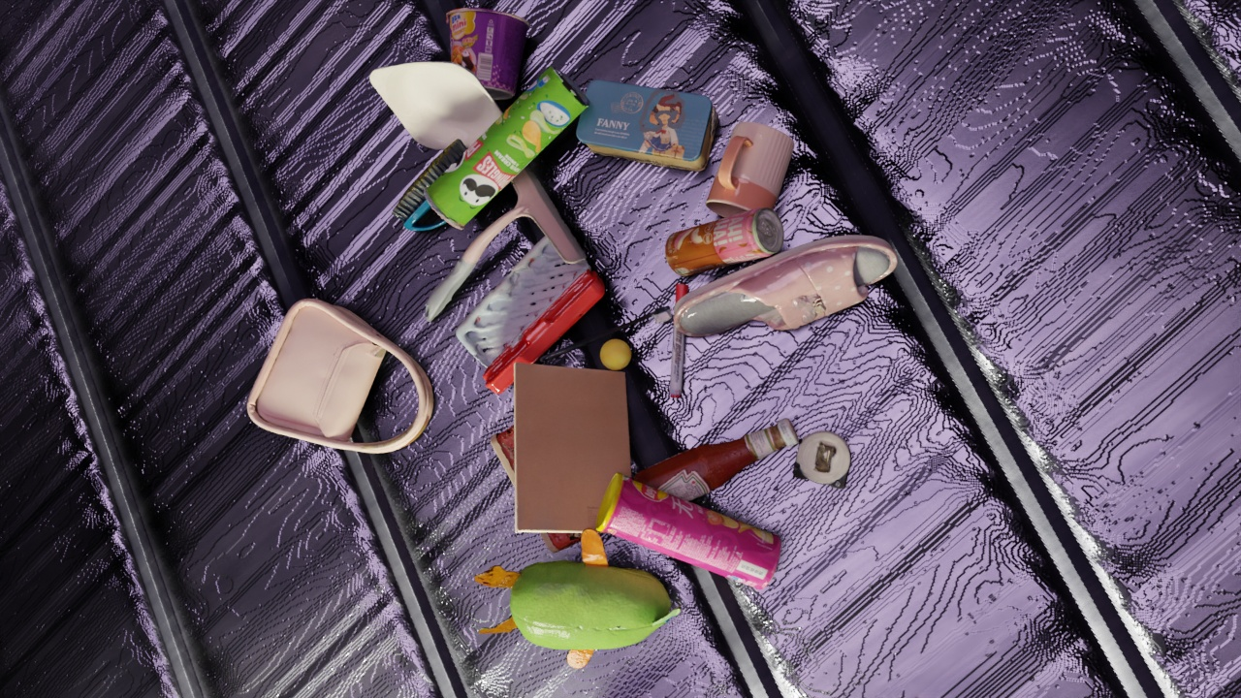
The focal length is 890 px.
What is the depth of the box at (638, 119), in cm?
114.9
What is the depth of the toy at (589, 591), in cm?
108.4
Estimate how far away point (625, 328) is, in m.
1.122
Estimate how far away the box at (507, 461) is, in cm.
112.3
